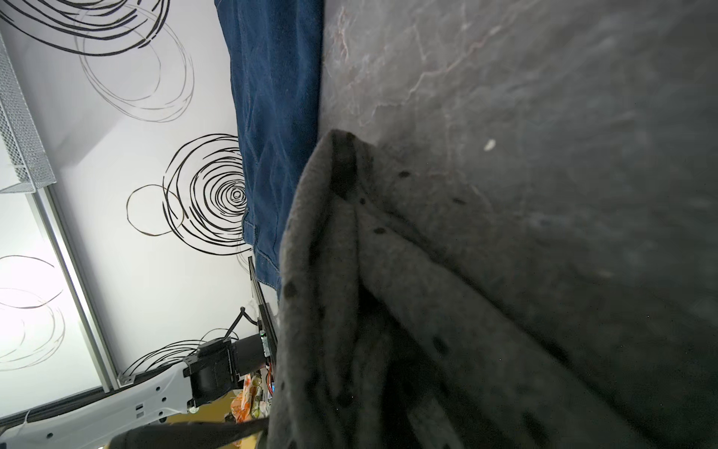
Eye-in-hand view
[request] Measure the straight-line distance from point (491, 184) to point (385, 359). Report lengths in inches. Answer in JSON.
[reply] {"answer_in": 2.2}
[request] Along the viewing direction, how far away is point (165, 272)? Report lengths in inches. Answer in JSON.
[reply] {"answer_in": 27.1}
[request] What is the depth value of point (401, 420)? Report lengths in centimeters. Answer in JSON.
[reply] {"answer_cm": 6.5}
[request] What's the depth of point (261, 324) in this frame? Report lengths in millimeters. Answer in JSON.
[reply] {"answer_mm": 548}
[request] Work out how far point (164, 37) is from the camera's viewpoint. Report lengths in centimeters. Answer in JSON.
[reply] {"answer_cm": 55.1}
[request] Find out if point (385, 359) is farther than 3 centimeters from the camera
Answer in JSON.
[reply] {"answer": true}
